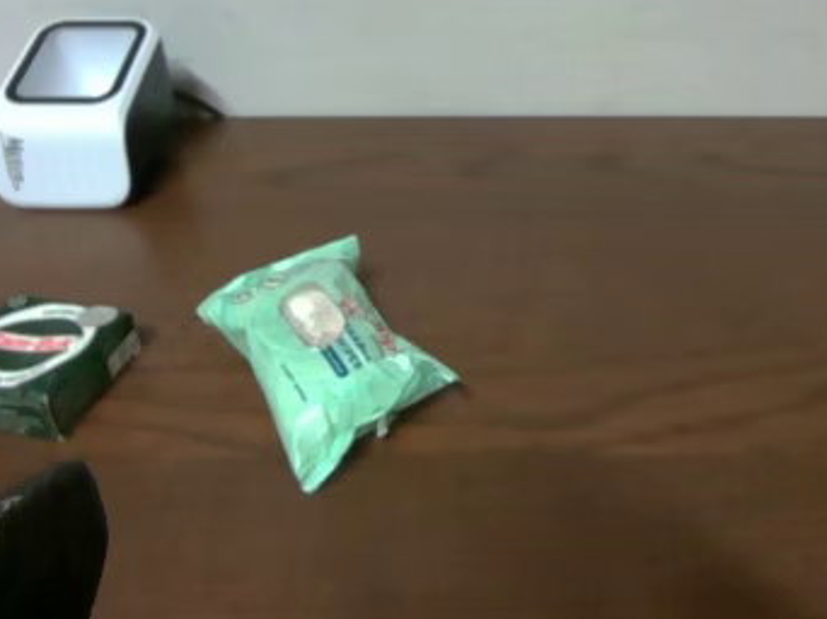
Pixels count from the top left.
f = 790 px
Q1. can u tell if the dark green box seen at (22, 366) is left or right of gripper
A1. left

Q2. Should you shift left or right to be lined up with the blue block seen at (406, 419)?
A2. I'd need a view that shows the blue block, and this one doesn't.

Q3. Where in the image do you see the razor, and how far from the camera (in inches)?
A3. I don't see any razor in this image.

